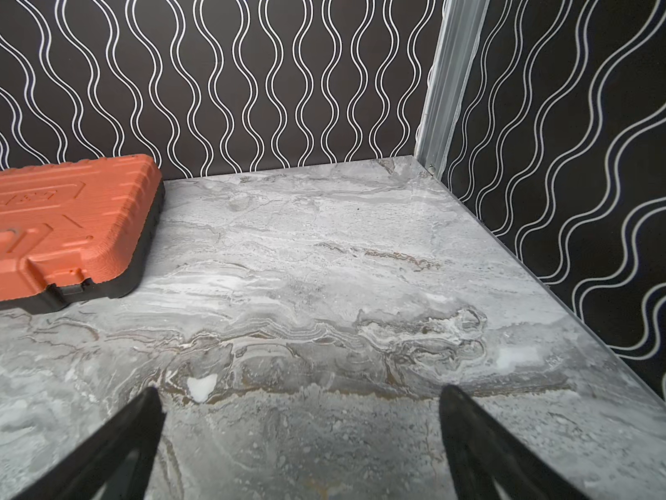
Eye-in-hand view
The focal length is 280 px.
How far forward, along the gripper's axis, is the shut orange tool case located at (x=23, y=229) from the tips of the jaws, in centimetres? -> The shut orange tool case located at (x=23, y=229) is 15.6 cm ahead.
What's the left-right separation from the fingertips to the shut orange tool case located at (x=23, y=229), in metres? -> I'd say 0.242 m left.
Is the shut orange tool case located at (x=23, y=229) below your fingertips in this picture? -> No.
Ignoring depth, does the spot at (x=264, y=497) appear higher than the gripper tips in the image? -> No.
